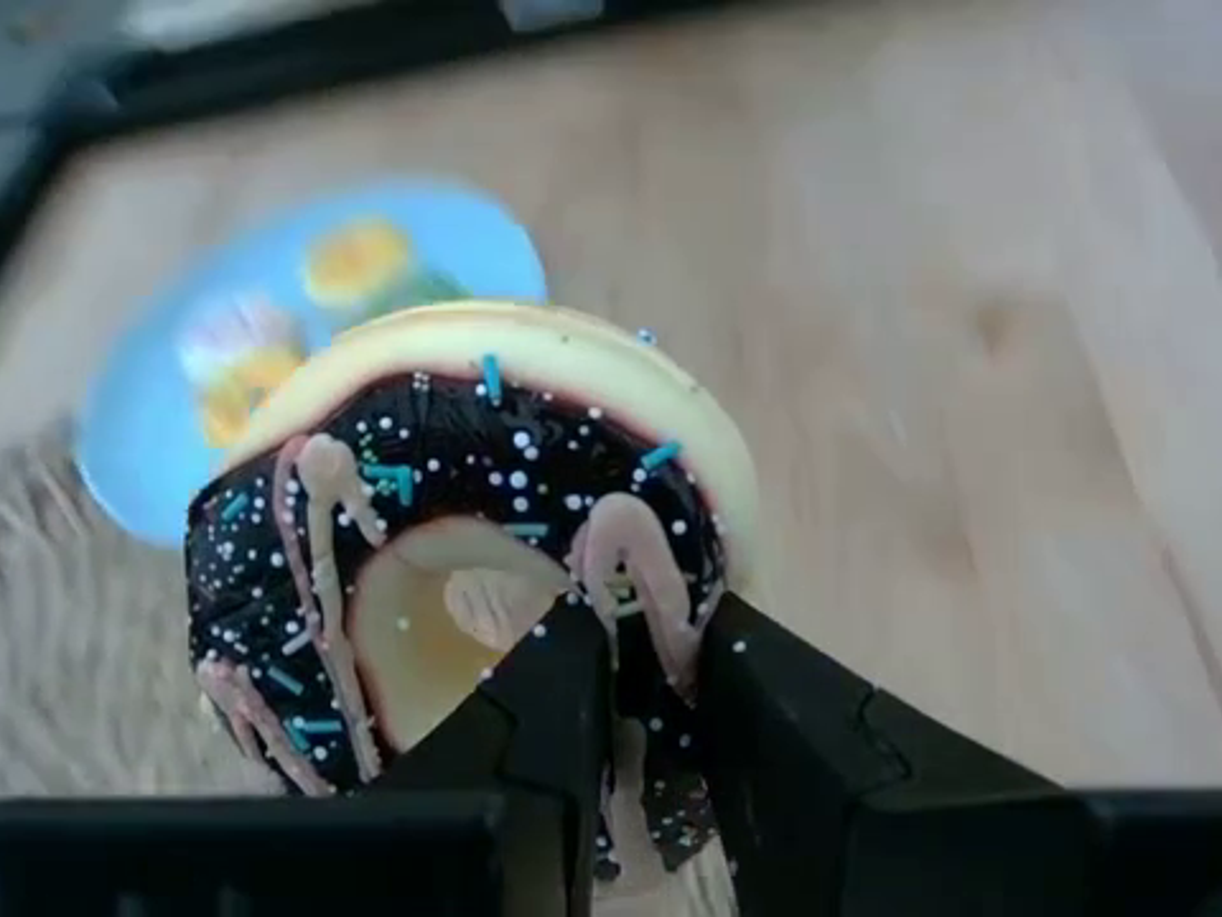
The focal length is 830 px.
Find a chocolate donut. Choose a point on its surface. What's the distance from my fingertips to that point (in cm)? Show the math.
Where the fingertips would meet: at (638, 611), depth ≈ 11.0 cm
Chocolate donut: at (456, 495), depth ≈ 9.3 cm
Ahead = object depth - fingertip depth = 9.3 - 11.0 = -1.7 cm
Right of the fingertips ≈ -2.2 cm
Down from the fingertips ≈ -1.6 cm
Distance = √(ahead² + right² + down²) = √((-1.7)² + (-2.2)² + (-1.6)²) = 3.2 cm
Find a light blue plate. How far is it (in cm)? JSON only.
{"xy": [143, 459], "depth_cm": 30.4}
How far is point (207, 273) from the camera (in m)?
0.349
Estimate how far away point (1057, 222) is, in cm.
27.6
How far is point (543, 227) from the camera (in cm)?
34.3
